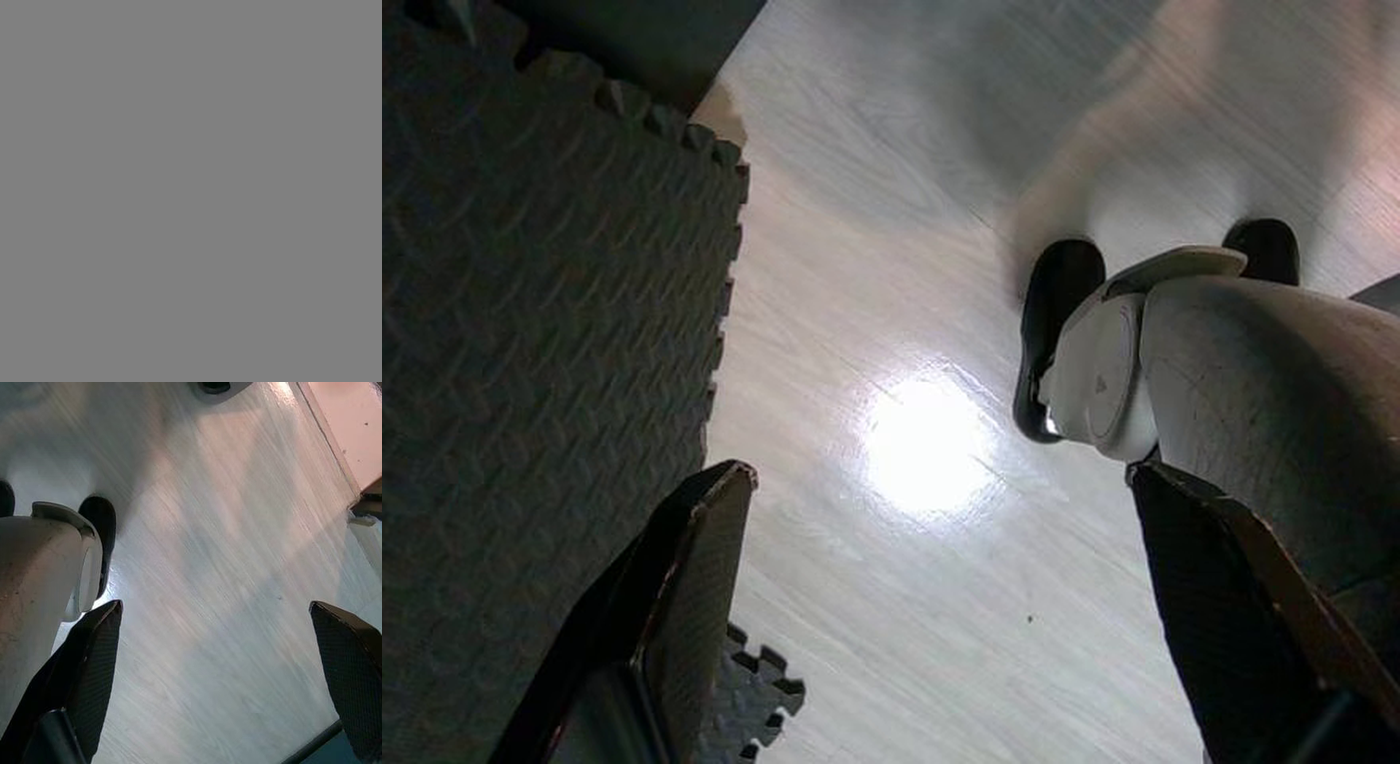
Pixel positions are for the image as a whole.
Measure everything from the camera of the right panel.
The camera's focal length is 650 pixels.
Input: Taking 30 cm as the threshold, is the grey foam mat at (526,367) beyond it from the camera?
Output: Yes.
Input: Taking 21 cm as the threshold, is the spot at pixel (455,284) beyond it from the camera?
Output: Yes.
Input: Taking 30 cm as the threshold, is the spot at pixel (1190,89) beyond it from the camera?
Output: Yes.
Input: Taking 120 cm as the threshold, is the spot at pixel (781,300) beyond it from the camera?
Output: No.
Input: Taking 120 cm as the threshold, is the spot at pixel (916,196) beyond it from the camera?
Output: No.
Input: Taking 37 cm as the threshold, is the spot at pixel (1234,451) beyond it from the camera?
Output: No.
